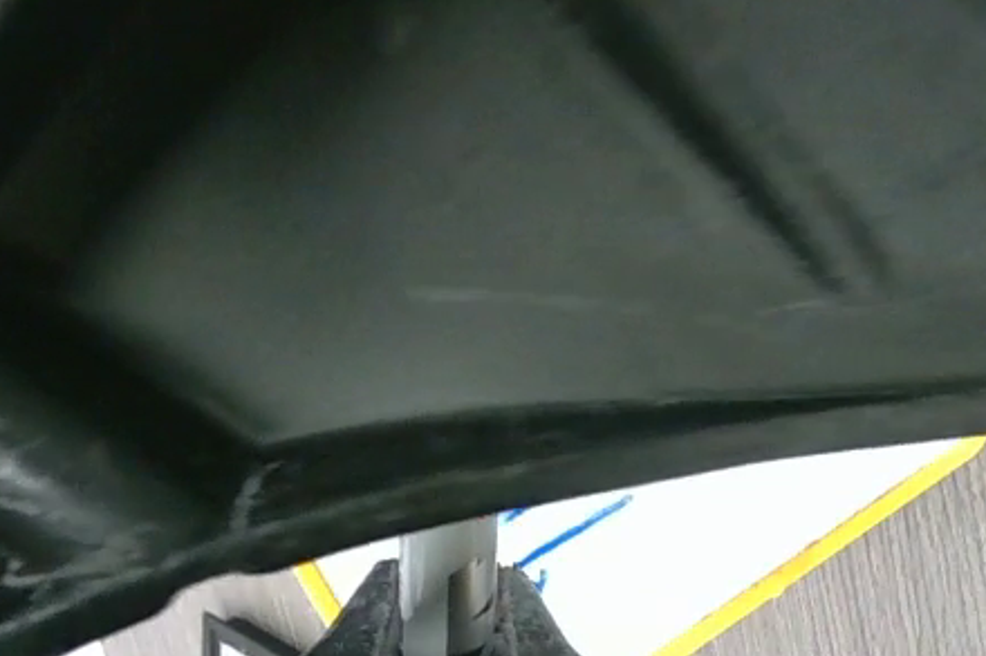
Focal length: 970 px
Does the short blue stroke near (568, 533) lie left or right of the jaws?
right
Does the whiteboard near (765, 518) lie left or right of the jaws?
right
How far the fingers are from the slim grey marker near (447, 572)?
3.9 cm
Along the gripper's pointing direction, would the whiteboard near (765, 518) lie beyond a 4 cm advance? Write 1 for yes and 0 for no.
1
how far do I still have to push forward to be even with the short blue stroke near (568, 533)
7.6 cm
